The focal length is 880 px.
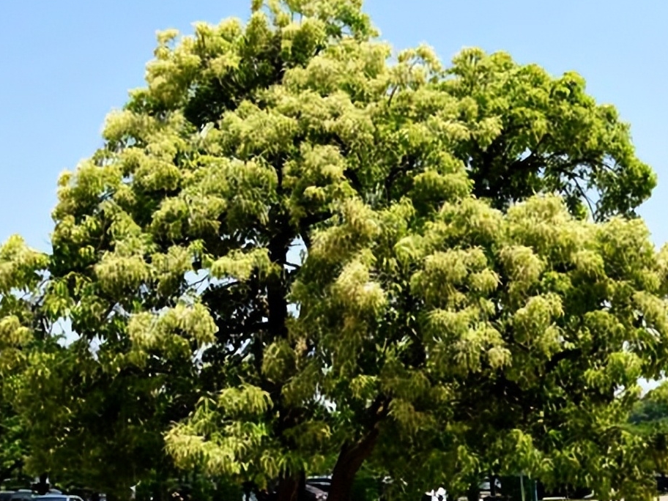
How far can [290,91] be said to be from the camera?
11146mm

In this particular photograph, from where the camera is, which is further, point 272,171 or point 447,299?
point 272,171

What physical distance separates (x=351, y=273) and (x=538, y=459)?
2830 millimetres

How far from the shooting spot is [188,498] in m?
13.6

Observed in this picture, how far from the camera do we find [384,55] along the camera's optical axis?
1183 cm

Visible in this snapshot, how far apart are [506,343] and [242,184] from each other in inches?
138

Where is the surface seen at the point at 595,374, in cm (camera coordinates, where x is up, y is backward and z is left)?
(-126, -885, -264)

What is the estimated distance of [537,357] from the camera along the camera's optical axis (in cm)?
884

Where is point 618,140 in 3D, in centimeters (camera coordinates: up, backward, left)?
(143, -1138, -369)

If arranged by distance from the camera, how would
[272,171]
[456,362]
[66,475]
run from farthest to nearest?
[66,475]
[272,171]
[456,362]

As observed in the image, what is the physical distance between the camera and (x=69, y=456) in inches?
452

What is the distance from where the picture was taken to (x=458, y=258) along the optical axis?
8594 millimetres

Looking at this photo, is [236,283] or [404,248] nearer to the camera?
[404,248]

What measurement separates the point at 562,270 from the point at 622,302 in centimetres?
69

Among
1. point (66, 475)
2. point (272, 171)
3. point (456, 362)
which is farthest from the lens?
point (66, 475)

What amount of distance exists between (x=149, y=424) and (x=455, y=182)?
15.1 ft

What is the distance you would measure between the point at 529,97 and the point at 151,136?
4.80 metres

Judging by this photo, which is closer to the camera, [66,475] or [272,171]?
[272,171]

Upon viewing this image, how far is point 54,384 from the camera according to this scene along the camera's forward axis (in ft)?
33.2

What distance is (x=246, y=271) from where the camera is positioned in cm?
976

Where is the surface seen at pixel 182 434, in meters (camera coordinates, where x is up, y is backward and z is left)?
(-1.91, -9.13, 1.57)

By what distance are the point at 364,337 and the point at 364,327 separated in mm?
140

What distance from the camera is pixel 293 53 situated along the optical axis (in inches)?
472
